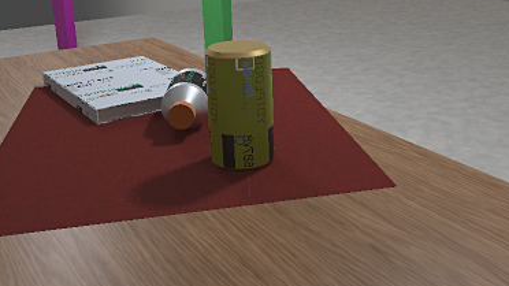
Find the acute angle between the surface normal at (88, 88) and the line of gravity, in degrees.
0°

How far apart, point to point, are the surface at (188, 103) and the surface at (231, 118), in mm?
123 mm

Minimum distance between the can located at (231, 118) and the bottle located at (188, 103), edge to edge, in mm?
53 mm

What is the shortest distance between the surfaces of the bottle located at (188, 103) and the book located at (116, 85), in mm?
6 mm

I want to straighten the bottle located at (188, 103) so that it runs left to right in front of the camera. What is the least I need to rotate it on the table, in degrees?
89°

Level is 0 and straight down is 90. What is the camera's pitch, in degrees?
21°

